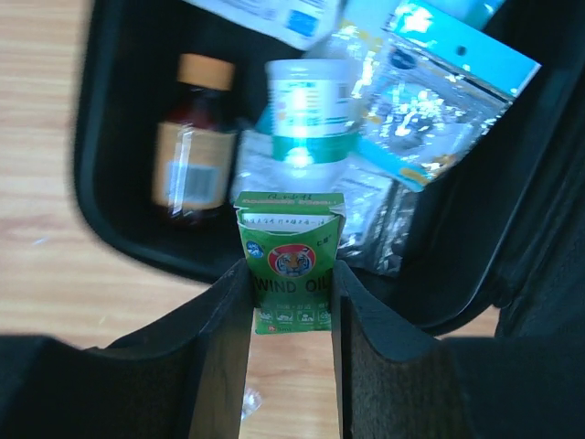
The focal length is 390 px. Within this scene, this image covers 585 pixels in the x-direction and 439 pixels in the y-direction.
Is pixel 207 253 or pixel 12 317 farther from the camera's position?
pixel 12 317

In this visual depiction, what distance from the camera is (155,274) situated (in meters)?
0.30

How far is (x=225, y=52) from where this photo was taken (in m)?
0.25

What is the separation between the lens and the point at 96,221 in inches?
8.01

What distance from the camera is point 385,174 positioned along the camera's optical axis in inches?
9.90

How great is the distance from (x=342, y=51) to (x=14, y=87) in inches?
8.84

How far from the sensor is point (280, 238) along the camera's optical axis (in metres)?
0.12

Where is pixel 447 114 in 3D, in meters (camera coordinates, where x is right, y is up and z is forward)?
(0.089, 0.060, 0.221)

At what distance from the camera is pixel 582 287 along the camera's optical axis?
0.21 m

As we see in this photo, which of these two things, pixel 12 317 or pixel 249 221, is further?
pixel 12 317

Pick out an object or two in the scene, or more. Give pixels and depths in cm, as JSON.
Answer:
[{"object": "white bottle", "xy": [308, 113], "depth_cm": 20.7}, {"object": "small green wind oil box", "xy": [291, 260], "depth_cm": 13.0}, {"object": "brown bottle", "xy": [192, 151], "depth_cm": 22.6}]

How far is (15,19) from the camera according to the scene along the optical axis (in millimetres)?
262

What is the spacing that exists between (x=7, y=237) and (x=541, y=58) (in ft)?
1.24

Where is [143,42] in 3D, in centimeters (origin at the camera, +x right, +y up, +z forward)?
(-7.9, 9.4, 21.0)

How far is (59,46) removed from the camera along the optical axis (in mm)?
265

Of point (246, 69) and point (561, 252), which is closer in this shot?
point (561, 252)

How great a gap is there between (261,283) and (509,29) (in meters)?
0.22

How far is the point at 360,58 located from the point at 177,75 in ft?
0.36
